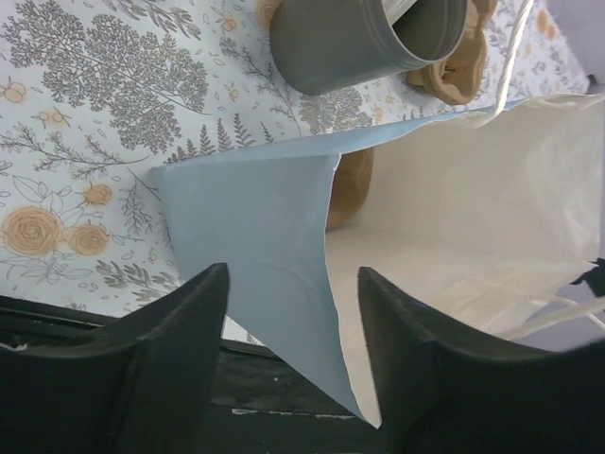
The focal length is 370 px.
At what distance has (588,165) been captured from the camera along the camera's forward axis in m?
0.234

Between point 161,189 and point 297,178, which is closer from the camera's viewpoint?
point 297,178

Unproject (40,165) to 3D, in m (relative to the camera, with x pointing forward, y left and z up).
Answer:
(0.292, 0.203, 0.051)

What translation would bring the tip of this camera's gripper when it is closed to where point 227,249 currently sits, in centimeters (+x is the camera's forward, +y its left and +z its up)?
(8.0, 4.0, 0.6)

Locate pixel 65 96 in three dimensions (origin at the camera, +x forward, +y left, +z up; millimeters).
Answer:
(295, 184, 107)

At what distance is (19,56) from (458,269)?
366 mm

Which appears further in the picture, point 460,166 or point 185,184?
point 460,166

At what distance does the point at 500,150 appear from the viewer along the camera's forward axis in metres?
0.265

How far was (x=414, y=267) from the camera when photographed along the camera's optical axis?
0.290 meters

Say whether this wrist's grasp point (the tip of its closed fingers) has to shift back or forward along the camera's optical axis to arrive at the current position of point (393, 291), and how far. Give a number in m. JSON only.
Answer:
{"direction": "back", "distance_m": 0.037}

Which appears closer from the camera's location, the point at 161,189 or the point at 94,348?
the point at 94,348

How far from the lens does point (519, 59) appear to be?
647mm

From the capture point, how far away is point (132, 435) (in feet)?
0.224

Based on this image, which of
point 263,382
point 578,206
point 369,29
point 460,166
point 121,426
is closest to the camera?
point 121,426

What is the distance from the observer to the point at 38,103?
28.6 centimetres

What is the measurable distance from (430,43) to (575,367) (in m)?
0.361

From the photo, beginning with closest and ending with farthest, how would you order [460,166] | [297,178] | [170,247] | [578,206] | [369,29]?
[297,178] → [578,206] → [369,29] → [460,166] → [170,247]

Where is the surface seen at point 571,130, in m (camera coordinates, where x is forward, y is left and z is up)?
(0.226, -0.170, 0.061)

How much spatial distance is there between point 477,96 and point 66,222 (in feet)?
1.976

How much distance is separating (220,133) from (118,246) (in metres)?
0.144

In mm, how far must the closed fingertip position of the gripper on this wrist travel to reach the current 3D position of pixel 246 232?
55

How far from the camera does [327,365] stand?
0.519ft

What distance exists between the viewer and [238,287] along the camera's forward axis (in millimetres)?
230

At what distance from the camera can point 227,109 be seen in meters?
0.370

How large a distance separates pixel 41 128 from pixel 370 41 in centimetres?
26.7

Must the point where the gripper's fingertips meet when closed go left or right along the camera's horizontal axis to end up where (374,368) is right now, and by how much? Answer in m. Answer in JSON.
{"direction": "right", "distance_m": 0.026}

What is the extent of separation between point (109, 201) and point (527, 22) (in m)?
0.743
